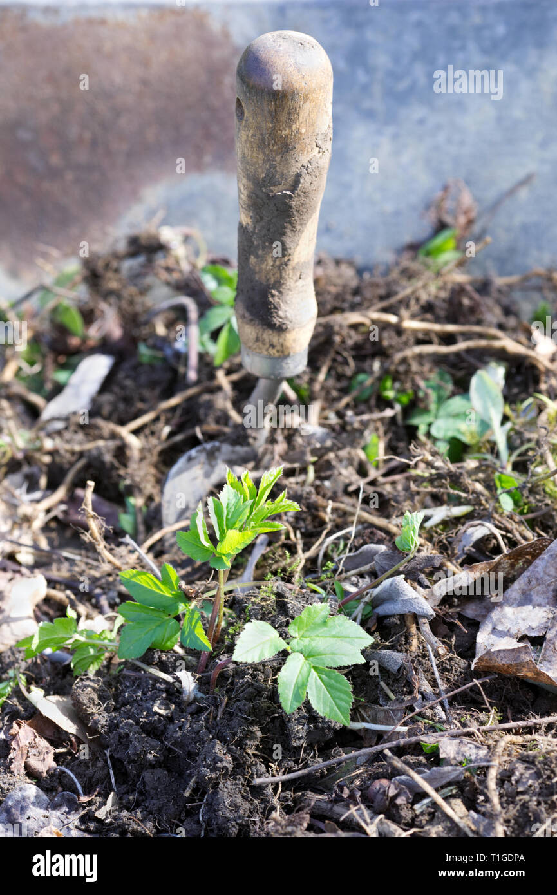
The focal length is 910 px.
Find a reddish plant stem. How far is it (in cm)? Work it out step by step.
Pixel: (215, 619)
Opposite edges: (201, 673), (226, 569)
Span in pixels = √((226 − 201)² + (673 − 569)²) = 107 px
Actual span ≈ 3.4 cm
Distance from the camera = focal length × actual span / span in pixels = 910 × 3.4 / 107 = 28.9 cm
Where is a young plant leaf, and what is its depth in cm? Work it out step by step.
Pixel: (490, 407)
Opposite edges: (478, 369), (506, 463)
Span in pixels = √((506 − 478)² + (463 − 369)²) = 98 px
Actual span ≈ 4.0 cm
Distance from the camera = focal length × actual span / span in pixels = 910 × 4.0 / 98 = 37.1 cm
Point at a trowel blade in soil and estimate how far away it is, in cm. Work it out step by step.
Pixel: (199, 477)
Opposite edges: (161, 510), (238, 445)
Span in pixels = √((238 − 161)² + (510 − 445)²) = 101 px
Actual span ≈ 4.2 cm
Distance from the camera = focal length × actual span / span in pixels = 910 × 4.2 / 101 = 37.8 cm
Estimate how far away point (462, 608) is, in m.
0.309
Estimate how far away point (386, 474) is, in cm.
38.0
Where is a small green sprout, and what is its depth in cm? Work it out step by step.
Pixel: (167, 590)
Opposite edges: (73, 668), (286, 493)
Span in pixels = √((286 − 73)² + (668 − 493)²) = 276 px
Actual span ≈ 8.6 cm
Distance from the camera = focal length × actual span / span in pixels = 910 × 8.6 / 276 = 28.4 cm
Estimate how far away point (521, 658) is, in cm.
28.6
